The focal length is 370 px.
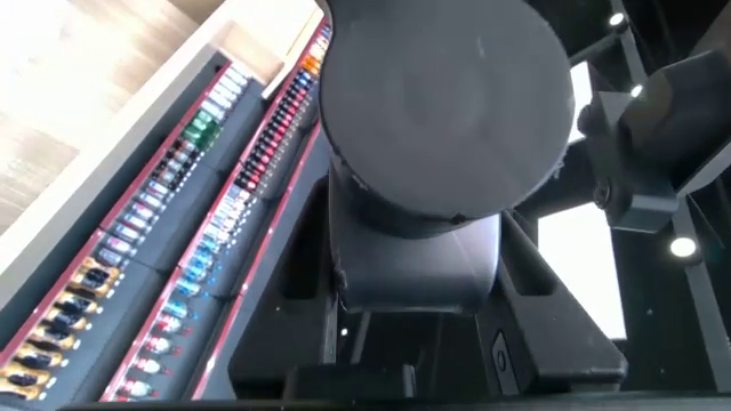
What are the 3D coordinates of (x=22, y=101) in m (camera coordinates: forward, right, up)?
(0.639, -0.593, 0.181)

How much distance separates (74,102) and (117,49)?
16.7 centimetres

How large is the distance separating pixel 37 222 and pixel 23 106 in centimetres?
30.0

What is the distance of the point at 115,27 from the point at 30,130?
31.1 centimetres

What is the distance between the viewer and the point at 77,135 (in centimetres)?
67.8

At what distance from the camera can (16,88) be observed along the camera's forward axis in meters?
0.640

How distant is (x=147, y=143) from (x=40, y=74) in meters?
0.205

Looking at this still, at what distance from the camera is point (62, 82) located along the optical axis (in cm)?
69.2

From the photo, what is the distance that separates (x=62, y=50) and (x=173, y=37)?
0.242m

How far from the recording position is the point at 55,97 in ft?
2.213

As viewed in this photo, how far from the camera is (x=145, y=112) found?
0.635m

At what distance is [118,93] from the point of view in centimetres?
75.6

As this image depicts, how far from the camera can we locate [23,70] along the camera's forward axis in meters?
0.656

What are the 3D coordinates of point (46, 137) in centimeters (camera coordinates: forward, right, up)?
(64.4, -55.5, 11.8)

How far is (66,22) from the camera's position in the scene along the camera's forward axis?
0.736 m

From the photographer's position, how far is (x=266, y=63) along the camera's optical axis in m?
1.024

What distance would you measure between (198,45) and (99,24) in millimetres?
245

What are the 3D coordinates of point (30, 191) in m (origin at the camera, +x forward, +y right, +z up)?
(0.605, -0.547, 0.022)
